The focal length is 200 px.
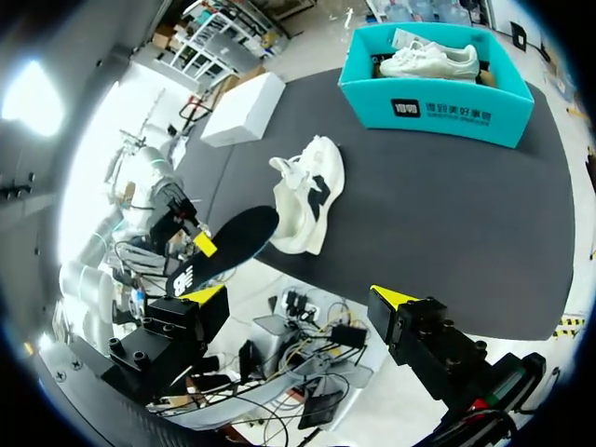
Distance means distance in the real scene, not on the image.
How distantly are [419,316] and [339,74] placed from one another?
73.9cm

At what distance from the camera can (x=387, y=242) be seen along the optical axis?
1.191ft

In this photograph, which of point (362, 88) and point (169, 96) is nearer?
point (362, 88)

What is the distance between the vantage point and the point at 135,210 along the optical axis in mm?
351

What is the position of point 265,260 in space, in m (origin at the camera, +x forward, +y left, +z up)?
(0.534, 0.093, -0.112)

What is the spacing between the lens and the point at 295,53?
7.483ft

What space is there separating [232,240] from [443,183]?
1.377 ft

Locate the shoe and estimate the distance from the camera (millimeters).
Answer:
(307, 191), 393 millimeters

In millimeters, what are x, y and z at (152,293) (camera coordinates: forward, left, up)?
(1893, 1901, -956)

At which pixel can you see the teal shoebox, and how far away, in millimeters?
(438, 104), 254 millimeters

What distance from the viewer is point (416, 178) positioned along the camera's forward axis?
35.1cm

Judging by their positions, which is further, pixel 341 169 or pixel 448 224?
pixel 341 169

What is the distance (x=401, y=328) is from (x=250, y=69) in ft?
13.321

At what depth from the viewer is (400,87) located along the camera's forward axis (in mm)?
262

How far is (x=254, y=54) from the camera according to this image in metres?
2.706

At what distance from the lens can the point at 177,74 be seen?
10.247 feet

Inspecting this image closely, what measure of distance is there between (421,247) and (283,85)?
0.776 meters

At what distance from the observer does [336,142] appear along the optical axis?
0.484m

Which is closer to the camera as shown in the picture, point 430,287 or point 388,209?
point 430,287
